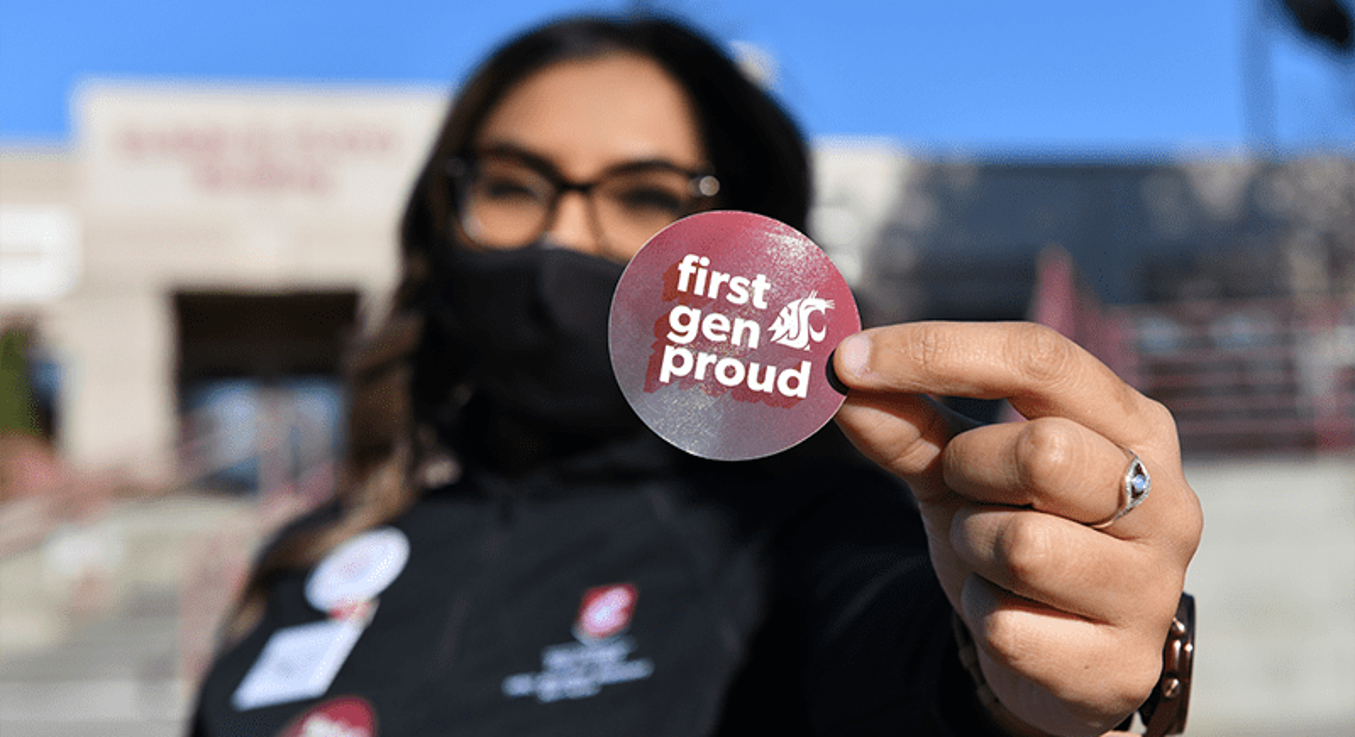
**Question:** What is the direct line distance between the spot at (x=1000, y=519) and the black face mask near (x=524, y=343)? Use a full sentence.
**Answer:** Going straight from the spot at (x=1000, y=519) to the black face mask near (x=524, y=343) covers 32.7cm.

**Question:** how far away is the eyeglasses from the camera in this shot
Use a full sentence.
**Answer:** The camera depth at the eyeglasses is 62.7cm.

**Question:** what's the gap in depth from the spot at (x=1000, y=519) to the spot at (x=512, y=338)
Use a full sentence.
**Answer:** The camera's distance to the spot at (x=512, y=338) is greater than its distance to the spot at (x=1000, y=519) by 27.8cm.

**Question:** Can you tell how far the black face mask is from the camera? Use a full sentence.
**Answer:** Along the camera's viewing axis, the black face mask is 60.3cm out.

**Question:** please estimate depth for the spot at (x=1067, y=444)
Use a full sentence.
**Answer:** In this image, the depth of the spot at (x=1067, y=444) is roughly 32.0cm.

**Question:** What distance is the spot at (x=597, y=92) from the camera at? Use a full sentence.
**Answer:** The range from the camera to the spot at (x=597, y=92) is 63.3cm.

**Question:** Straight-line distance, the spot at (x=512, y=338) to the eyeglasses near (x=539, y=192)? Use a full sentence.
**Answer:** The estimated distance from the eyeglasses near (x=539, y=192) to the spot at (x=512, y=338) is 8.2cm.

